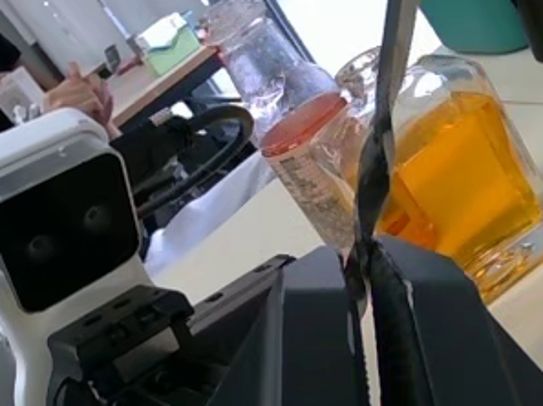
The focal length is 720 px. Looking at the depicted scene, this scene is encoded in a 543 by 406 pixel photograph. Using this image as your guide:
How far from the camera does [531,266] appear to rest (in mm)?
376

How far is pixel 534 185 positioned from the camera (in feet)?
1.204

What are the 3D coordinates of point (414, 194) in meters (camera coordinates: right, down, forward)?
(0.070, -0.004, 0.355)

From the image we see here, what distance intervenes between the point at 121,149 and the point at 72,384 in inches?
2.70

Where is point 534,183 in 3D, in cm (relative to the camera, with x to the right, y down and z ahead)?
(13.5, -1.0, 36.7)

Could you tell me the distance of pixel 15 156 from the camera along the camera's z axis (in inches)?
7.50

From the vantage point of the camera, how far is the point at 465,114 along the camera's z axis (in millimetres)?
348

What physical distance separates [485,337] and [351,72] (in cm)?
30.5

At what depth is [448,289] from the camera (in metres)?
0.077

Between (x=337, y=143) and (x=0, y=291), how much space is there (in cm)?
23.3

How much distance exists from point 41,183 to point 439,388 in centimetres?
14.8

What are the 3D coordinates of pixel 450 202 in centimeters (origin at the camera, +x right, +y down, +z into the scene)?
(9.0, 0.0, 35.9)

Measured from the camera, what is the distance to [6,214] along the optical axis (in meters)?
0.188

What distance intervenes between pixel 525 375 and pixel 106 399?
0.143 metres

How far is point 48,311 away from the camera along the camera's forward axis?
209 mm

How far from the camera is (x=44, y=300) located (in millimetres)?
206

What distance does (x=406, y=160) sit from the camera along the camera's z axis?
349mm
